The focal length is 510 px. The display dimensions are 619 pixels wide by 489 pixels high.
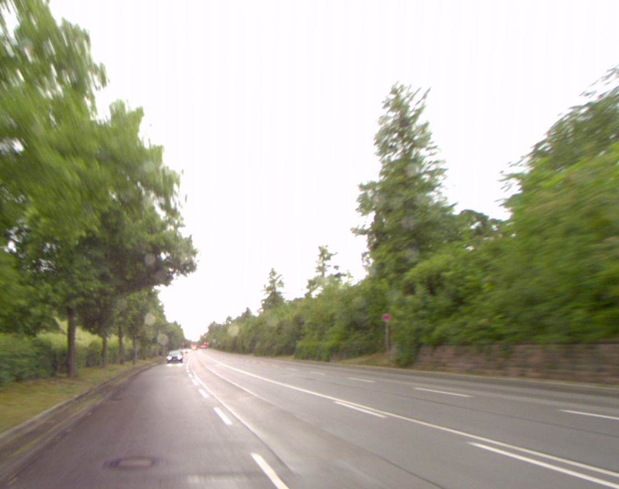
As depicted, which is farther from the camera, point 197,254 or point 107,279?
point 197,254

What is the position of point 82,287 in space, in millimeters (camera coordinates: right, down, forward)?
(-7495, 1227, 15860)

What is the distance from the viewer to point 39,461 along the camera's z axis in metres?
6.61

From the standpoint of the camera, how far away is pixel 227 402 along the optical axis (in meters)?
14.8

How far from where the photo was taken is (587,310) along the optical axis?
17341mm

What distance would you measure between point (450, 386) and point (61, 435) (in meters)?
14.5

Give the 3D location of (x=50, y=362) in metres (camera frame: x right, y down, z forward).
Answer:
(-8.99, 3.88, 16.04)

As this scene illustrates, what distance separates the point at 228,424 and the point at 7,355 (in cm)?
632

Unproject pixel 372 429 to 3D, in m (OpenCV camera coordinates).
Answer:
(1.17, 3.57, 10.15)

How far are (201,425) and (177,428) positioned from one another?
0.75m

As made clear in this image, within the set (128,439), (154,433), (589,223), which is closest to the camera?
(128,439)

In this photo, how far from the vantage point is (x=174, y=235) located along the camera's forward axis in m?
17.0

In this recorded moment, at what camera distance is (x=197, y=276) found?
727 inches

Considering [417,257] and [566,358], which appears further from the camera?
[417,257]

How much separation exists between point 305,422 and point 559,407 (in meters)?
6.06

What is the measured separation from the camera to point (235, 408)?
43.7ft

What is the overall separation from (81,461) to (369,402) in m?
9.40

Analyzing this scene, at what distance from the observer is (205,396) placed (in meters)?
16.1

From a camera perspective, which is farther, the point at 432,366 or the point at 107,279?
the point at 432,366

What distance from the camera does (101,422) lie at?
10401 mm

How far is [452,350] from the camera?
23.5 meters

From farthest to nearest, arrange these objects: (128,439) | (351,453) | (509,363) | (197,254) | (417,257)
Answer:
(417,257), (509,363), (197,254), (128,439), (351,453)

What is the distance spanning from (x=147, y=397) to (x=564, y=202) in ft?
49.9
